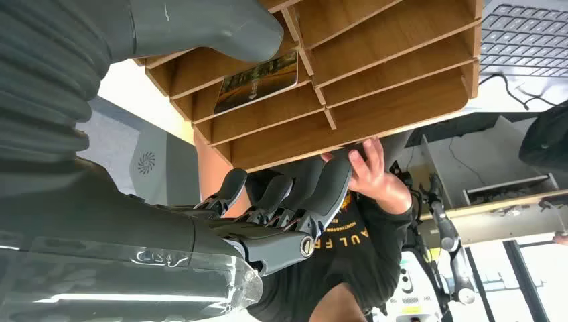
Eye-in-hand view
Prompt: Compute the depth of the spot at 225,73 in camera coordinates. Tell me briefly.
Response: The spot at 225,73 is at a depth of 18.6 cm.

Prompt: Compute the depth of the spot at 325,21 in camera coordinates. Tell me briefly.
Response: The spot at 325,21 is at a depth of 17.4 cm.

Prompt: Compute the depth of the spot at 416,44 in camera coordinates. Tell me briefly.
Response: The spot at 416,44 is at a depth of 16.5 cm.

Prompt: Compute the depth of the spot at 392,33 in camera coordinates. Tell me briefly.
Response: The spot at 392,33 is at a depth of 17.3 cm.

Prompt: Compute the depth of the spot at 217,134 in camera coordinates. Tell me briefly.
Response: The spot at 217,134 is at a depth of 23.1 cm.

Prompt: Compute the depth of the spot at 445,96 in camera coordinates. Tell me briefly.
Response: The spot at 445,96 is at a depth of 19.8 cm.

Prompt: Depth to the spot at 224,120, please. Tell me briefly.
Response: Seen from the camera, the spot at 224,120 lies at a depth of 23.2 cm.

